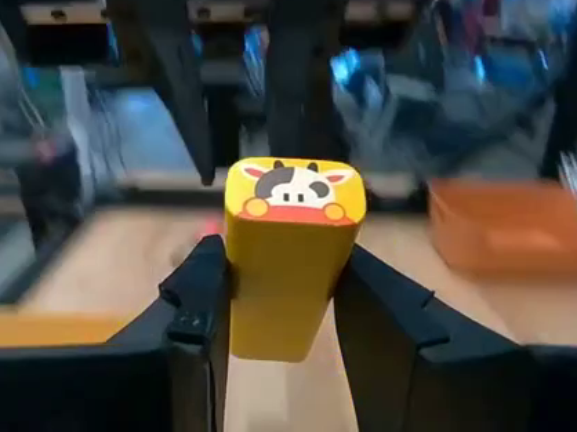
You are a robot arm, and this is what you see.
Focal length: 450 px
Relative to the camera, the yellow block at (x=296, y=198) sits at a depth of 8.0 cm.
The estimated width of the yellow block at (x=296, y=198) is 2.3 cm.
